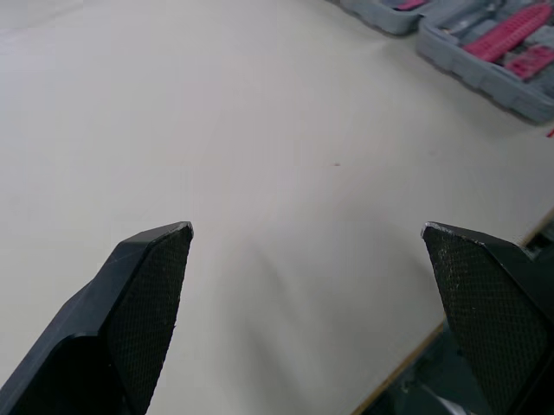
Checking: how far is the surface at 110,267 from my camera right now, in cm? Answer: 6.6 cm
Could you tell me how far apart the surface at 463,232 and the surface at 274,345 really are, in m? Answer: 0.097 m
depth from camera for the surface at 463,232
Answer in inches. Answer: 3.4 in
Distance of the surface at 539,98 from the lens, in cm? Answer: 21.3 cm
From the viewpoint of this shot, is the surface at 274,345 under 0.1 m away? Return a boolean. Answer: false
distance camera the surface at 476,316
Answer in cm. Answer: 7.5 cm
